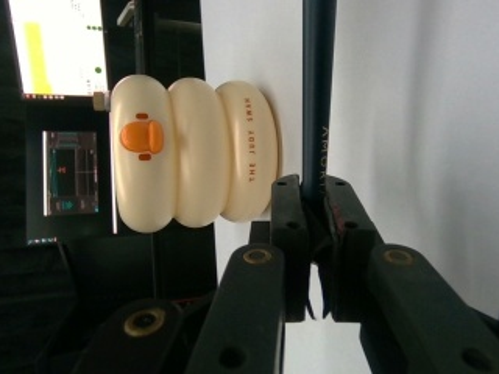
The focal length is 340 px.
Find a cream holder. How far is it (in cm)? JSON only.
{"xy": [195, 144], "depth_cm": 19.3}
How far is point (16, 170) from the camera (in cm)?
165.2
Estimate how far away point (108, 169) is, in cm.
139.9
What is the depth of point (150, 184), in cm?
18.9
